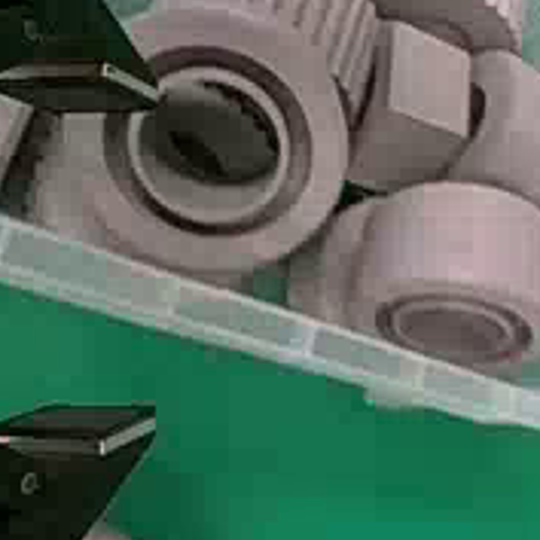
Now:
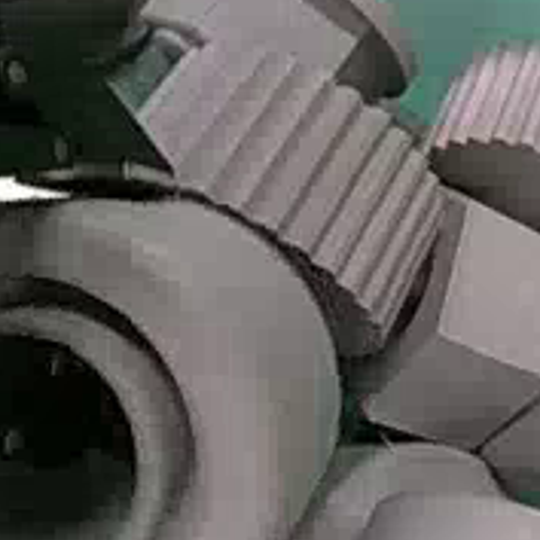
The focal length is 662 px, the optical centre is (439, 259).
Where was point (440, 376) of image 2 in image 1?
[393, 142]
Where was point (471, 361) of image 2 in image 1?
[412, 127]
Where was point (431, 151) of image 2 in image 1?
out of view
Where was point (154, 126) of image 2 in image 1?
out of view
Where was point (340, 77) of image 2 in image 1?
out of view
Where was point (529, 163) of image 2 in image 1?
out of view
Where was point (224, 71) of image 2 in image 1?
out of view
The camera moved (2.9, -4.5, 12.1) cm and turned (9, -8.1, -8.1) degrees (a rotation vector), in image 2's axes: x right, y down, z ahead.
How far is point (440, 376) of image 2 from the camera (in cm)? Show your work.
In image 1: (393, 142)
Lens distortion: small
Corrected for the turn = (393, 142) rotated by (-9, 8.1, 8.1) degrees = (496, 248)
Disparity in y = 248 - 376 = -128 px
Pixels from centre = 248 - 259 = -11 px
Depth = (focal length * move down - pixels from centre * move ahead) / disparity = (662 * (-4.5) - (-11) * 12.1) / (-128) = (-2979 - (-133.1)) / (-128) = -2845.9 / (-128) = 22.2 cm
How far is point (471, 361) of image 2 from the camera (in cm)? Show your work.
In image 1: (412, 127)
Lens distortion: small
Corrected for the turn = (412, 127) rotated by (-9, 8.1, 8.1) degrees = (517, 236)
Disparity in y = 236 - 361 = -125 px
Pixels from centre = 236 - 259 = -23 px
Depth = (focal length * move down - pixels from centre * move ahead) / disparity = (662 * (-4.5) - (-23) * 12.1) / (-125) = (-2979 - (-278.3)) / (-125) = -2700.7 / (-125) = 21.6 cm
